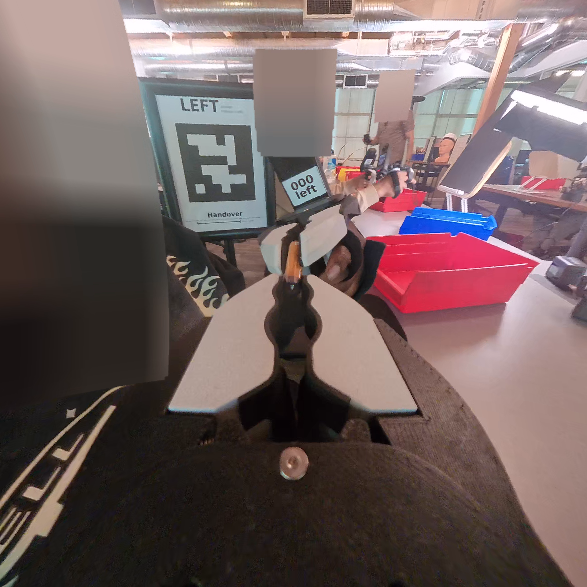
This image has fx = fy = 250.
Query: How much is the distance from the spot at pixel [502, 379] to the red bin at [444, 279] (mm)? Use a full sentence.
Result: The vector from the spot at pixel [502, 379] to the red bin at [444, 279] has a length of 184 millimeters.
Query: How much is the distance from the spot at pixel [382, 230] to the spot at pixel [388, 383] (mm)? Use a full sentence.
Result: The vector from the spot at pixel [382, 230] to the spot at pixel [388, 383] has a length of 1116 millimeters.
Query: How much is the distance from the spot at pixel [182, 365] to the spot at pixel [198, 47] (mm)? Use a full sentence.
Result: The vector from the spot at pixel [182, 365] to the spot at pixel [198, 47] has a length of 6377 millimeters.
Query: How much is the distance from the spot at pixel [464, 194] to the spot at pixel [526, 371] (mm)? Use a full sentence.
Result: The vector from the spot at pixel [464, 194] to the spot at pixel [526, 371] has a length of 958 millimeters.
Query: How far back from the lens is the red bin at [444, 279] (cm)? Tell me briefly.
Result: The red bin at [444, 279] sits 46.5 centimeters from the camera.
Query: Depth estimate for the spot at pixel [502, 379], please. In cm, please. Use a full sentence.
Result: The range from the camera to the spot at pixel [502, 379] is 37.0 centimeters.
